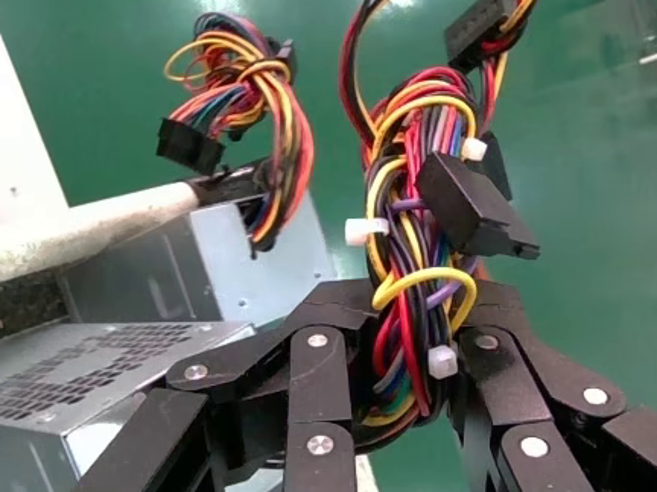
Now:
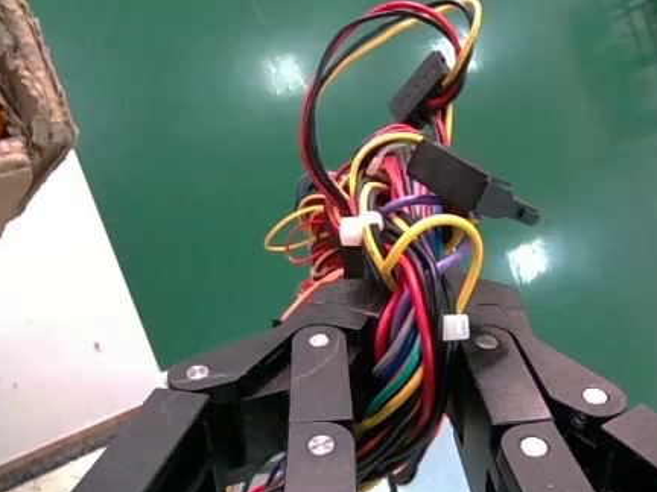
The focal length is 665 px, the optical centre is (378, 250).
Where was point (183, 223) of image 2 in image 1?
[105, 130]
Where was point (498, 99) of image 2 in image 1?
[427, 31]
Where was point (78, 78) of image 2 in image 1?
out of view
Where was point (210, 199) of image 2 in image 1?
[133, 108]
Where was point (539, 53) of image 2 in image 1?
out of view
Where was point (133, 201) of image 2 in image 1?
[53, 104]
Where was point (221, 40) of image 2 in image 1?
out of view
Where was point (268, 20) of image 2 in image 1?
out of view
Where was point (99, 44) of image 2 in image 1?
out of view
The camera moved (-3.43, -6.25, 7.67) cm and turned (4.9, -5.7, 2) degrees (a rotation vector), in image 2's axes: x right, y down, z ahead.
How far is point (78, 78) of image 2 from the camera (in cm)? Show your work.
Same point in image 1: out of view, so can't triangulate
Depth ≈ 142.2 cm
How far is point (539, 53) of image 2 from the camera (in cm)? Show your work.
Same point in image 1: out of view, so can't triangulate
Depth ≈ 275.5 cm
